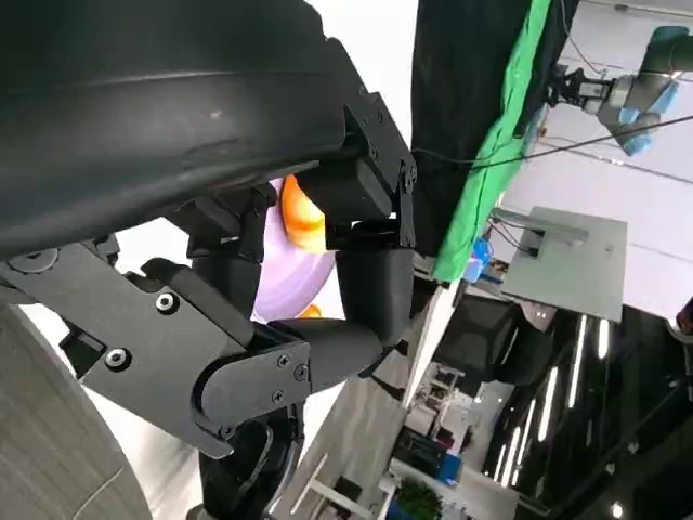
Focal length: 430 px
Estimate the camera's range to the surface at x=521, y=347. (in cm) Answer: 207.5 cm
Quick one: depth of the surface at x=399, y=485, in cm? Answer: 548.0 cm
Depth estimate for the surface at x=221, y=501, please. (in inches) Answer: 12.4 in
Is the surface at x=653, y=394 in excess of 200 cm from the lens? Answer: Yes
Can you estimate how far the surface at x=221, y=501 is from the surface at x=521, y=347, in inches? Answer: 78.7 in
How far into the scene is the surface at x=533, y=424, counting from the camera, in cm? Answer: 534.8 cm
